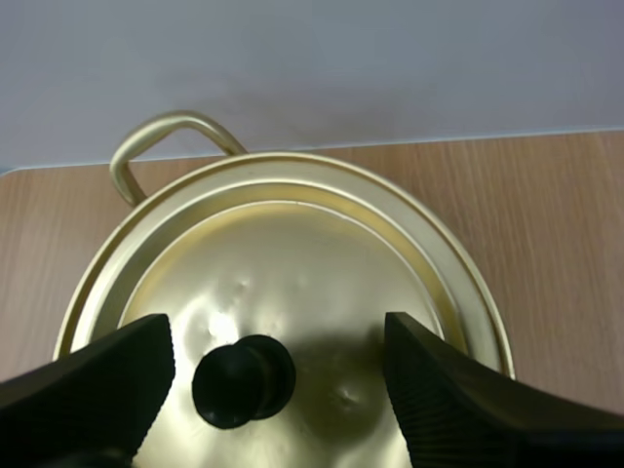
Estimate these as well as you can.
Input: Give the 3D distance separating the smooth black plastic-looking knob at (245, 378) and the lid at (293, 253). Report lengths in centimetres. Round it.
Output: 5 cm.
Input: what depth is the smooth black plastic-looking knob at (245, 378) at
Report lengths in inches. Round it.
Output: 4 in.
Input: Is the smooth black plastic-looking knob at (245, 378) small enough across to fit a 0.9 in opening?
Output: No.
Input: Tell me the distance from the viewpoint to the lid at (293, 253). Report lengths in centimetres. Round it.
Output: 14 cm.
